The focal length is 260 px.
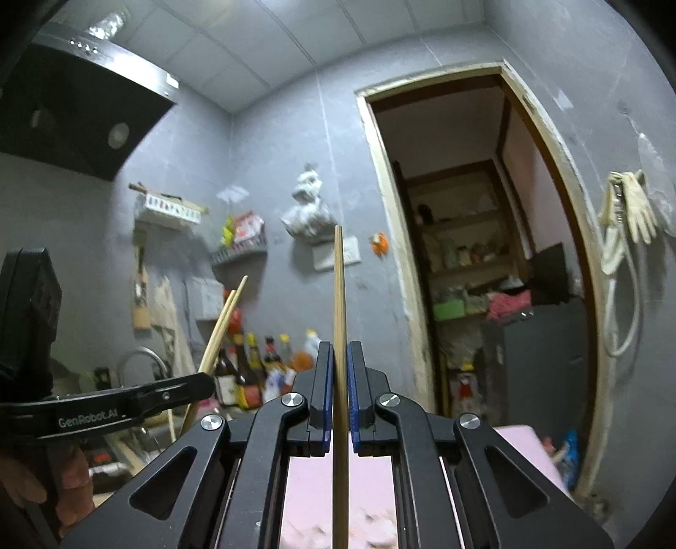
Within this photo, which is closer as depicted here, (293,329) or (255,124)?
(293,329)

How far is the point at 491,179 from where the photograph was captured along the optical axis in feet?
5.672

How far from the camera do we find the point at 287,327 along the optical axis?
968 mm

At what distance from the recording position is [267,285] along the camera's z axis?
1023mm

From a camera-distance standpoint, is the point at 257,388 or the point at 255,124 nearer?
the point at 257,388

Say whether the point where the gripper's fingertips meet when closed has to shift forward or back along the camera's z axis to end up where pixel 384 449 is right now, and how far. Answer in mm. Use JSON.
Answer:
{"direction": "back", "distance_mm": 62}

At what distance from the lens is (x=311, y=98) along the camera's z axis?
1.038m

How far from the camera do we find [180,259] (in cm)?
88.7

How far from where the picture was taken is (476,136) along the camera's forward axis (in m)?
1.643

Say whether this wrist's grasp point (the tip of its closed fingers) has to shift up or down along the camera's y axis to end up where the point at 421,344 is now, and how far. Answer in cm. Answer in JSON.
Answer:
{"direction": "down", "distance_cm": 16.3}

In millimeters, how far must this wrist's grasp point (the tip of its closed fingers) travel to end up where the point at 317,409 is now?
53

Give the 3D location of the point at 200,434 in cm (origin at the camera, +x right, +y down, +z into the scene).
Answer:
(-4.0, 4.5, 5.9)

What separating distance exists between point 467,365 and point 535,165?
1.457 meters

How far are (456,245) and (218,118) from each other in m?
1.920

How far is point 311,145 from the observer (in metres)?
1.001

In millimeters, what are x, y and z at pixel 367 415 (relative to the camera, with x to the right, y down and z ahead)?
(10, 43, 75)

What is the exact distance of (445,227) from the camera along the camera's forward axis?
196.1 centimetres

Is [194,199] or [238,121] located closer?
[194,199]

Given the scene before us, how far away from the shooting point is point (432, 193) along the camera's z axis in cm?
204.4

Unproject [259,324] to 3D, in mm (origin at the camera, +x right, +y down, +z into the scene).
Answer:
(-312, 176, 1025)

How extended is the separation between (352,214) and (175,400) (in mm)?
853

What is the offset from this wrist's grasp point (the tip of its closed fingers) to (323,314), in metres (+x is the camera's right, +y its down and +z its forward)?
(-0.045, 0.079, 0.782)

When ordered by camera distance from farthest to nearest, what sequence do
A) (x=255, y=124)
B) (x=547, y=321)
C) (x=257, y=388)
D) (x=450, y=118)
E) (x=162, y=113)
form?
1. (x=450, y=118)
2. (x=255, y=124)
3. (x=547, y=321)
4. (x=257, y=388)
5. (x=162, y=113)

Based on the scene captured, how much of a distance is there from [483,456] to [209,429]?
0.258 ft

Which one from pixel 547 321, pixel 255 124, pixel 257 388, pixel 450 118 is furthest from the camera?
pixel 450 118

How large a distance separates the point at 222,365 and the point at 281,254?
1.580ft

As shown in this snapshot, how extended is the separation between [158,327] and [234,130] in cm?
116.8
